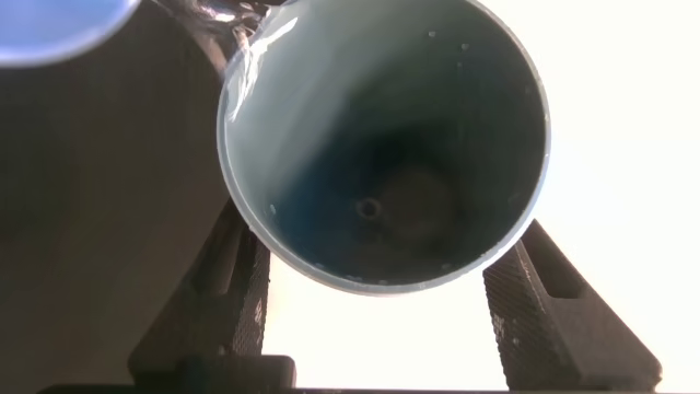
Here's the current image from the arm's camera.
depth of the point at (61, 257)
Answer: 7.8 inches.
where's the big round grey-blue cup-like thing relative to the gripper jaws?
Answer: It's at the tips of the two dark jaws, spanning the gap between them.
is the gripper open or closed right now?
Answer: Open, jaws spread apart
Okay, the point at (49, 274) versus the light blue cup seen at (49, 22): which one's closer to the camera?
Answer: The light blue cup seen at (49, 22).
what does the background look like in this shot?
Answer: It's very bright, washed-out white on the right and plain dark brownish-grey on the left.
